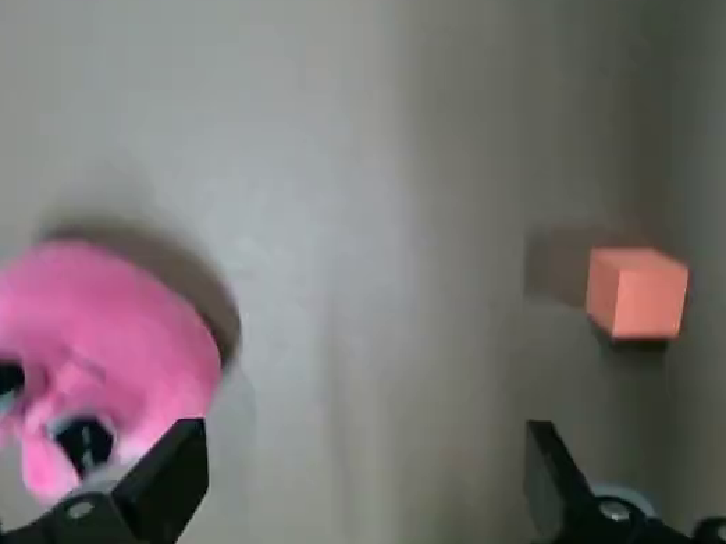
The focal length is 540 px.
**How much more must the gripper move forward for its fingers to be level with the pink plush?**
That'd be 21.2 cm.

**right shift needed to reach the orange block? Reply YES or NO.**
YES.

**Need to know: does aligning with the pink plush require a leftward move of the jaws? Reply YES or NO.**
YES.

